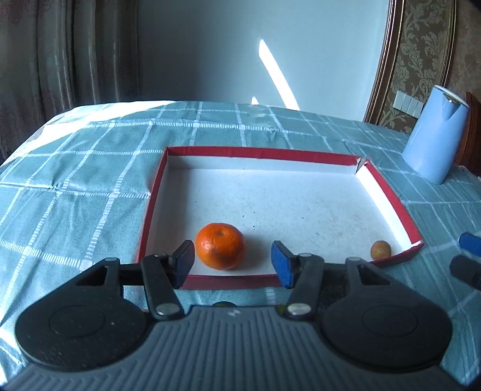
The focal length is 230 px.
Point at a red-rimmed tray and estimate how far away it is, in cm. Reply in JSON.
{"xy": [261, 153], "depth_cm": 31.7}
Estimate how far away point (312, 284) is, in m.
0.074
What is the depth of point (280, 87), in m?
0.997
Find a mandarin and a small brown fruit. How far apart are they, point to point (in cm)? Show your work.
Mandarin: pixel (220, 246), depth ≈ 18.3 cm
Small brown fruit: pixel (380, 250), depth ≈ 20.4 cm
Gap in the image plane ≈ 17.5 cm
Depth gap = 20.4 - 18.3 = 2.1 cm
Straight-line distance = sqrt(gap in the image plane^2 + depth gap^2) = sqrt(17.5^2 + 2.1^2) = 17.6 cm
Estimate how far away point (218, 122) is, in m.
0.453
